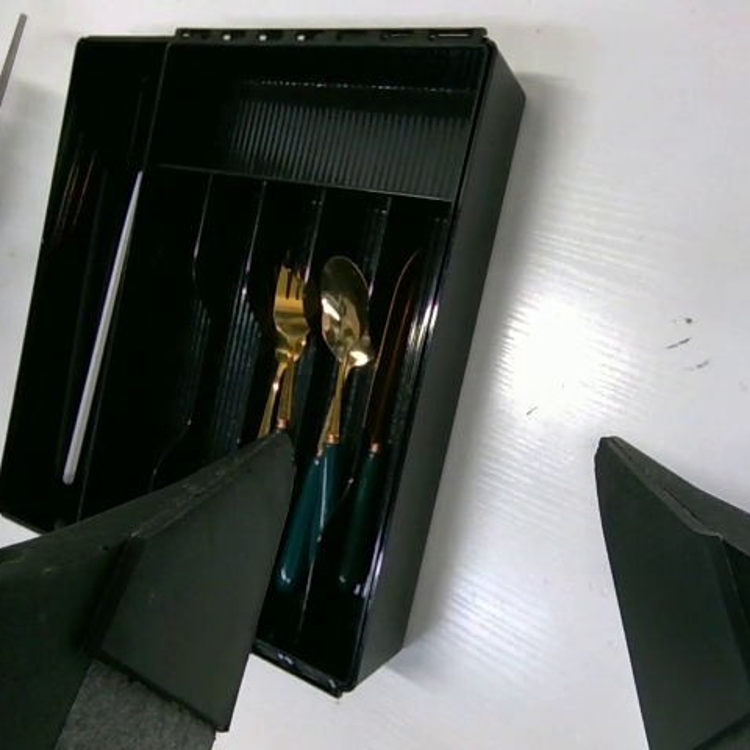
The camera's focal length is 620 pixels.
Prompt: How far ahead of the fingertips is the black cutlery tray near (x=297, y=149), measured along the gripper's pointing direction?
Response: around 26.8 centimeters

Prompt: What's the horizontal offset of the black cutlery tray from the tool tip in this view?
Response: left: 10.1 centimeters

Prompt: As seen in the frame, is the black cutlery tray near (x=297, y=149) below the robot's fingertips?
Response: no

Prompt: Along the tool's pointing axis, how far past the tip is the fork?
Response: around 17.1 centimeters

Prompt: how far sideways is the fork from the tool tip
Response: left: 9.7 centimeters

